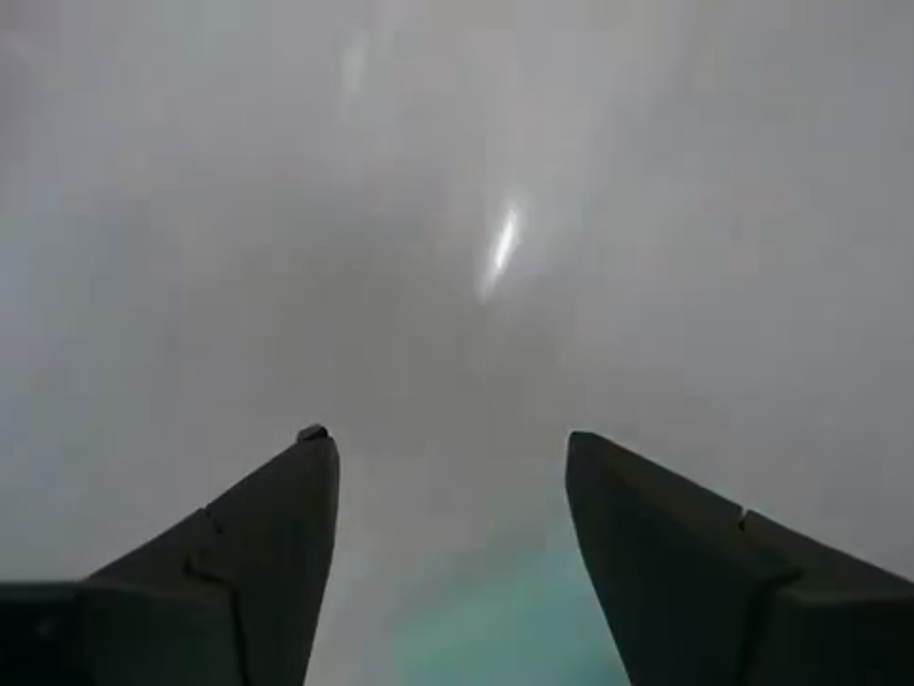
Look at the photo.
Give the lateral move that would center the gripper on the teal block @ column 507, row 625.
22 mm to the right, approximately.
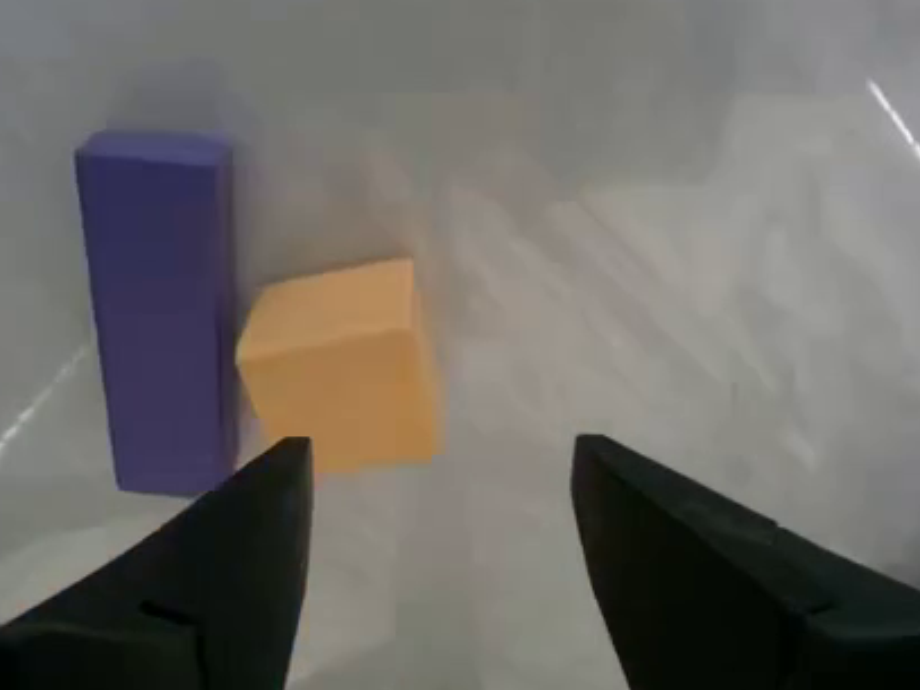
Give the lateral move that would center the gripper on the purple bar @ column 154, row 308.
53 mm to the left, approximately.
